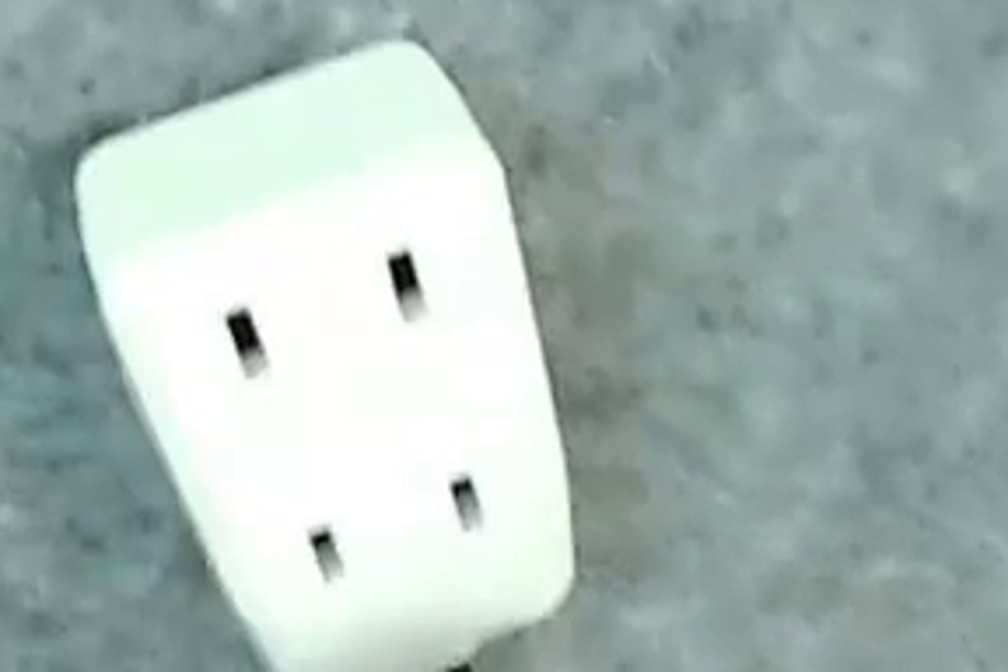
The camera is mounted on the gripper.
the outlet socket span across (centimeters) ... 2.9
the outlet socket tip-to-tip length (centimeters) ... 4.9
